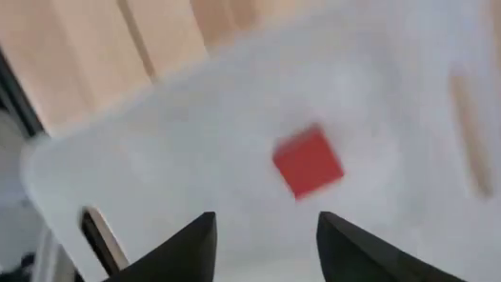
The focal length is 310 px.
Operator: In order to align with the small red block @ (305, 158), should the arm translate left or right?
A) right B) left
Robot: A)
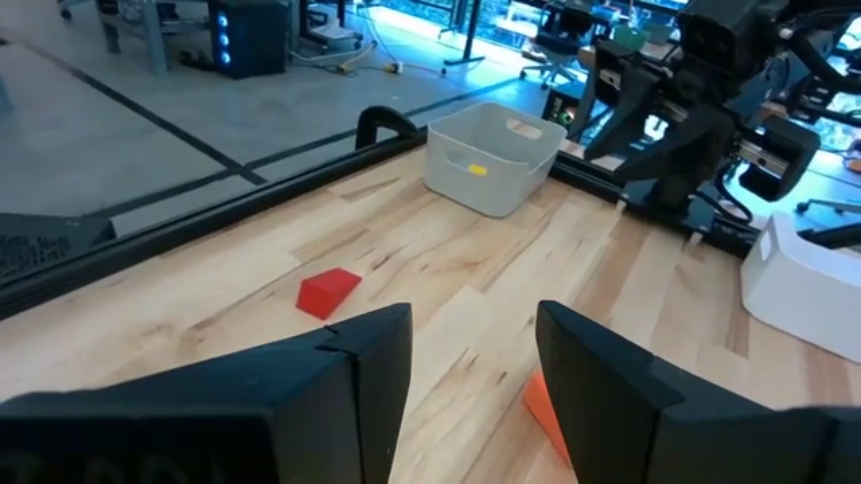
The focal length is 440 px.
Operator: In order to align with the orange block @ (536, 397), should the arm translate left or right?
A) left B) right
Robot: B)
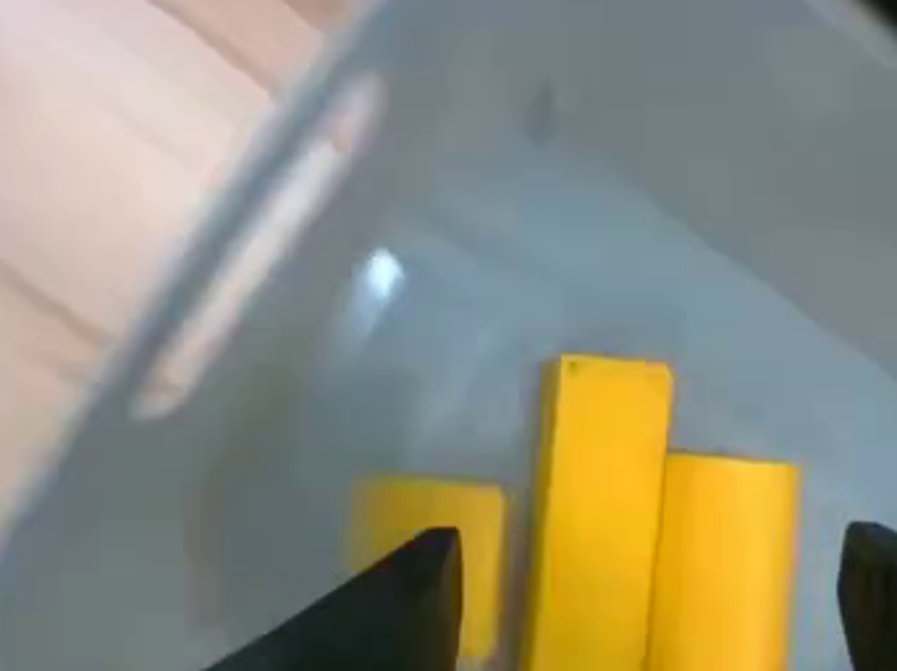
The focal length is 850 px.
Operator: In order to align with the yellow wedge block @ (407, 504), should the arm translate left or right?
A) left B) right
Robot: A)
